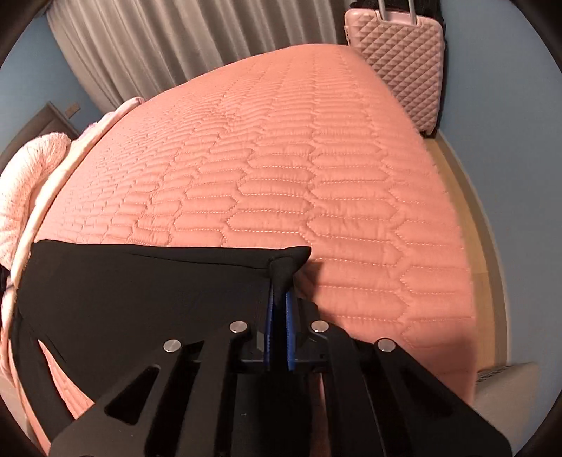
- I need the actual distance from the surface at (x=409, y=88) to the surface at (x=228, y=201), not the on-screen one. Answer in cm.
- My estimate is 98 centimetres.
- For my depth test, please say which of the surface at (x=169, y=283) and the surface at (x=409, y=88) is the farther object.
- The surface at (x=409, y=88) lies farther out.
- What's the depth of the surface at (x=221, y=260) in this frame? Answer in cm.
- It's 15 centimetres away.
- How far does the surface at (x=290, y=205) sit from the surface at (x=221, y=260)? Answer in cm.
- Looks like 6 centimetres.
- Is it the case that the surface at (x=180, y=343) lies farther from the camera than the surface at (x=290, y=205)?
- No.
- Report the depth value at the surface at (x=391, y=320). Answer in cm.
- It's roughly 10 centimetres from the lens.
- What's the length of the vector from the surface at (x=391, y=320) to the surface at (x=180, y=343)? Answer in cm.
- Looks like 11 centimetres.
